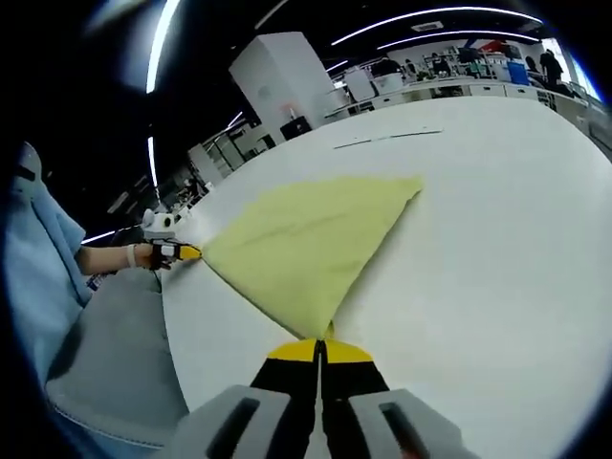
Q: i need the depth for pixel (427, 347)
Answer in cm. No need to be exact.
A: About 9 centimetres.
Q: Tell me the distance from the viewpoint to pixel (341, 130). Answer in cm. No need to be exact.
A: Close to 70 centimetres.
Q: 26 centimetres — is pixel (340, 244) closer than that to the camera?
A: Yes.
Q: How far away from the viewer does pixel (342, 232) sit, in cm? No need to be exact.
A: Roughly 20 centimetres from the viewpoint.
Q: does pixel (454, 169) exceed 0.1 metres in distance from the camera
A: Yes.
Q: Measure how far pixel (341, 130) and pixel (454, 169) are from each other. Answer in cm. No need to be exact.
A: About 62 centimetres apart.
